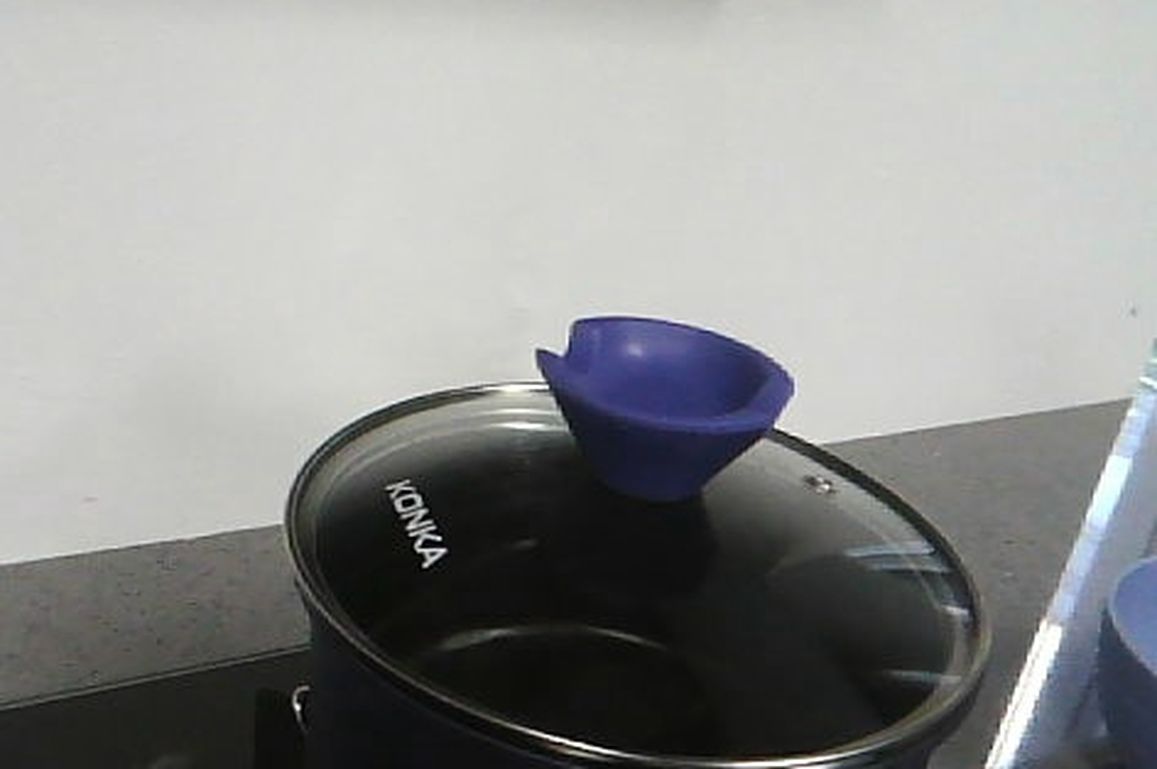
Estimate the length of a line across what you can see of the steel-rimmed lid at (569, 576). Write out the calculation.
Actual span ≈ 15.7 cm
Edges: (287, 521), (983, 657)
Span in pixels = sqrt((983 - 287)^2 + (657 - 521)^2) = 709 px
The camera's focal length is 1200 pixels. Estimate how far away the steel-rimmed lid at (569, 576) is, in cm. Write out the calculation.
Depth = focal length * actual span / span in pixels = 1200 * 15.7 / 709 = 26.6 cm
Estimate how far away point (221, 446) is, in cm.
53.4
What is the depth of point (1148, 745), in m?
0.437
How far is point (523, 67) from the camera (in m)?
0.511
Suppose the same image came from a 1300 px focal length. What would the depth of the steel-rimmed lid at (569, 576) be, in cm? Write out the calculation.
Depth = focal length * actual span / span in pixels = 1300 * 15.7 / 709 = 28.8 cm
